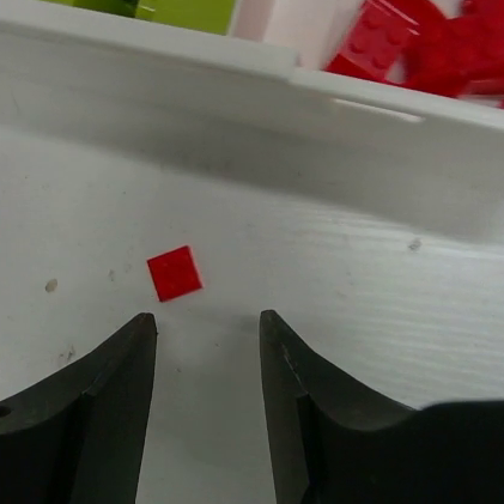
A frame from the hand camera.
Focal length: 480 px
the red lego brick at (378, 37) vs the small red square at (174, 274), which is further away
the small red square
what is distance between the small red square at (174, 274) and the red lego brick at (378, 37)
9.9 centimeters
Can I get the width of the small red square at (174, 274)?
1.6 centimeters
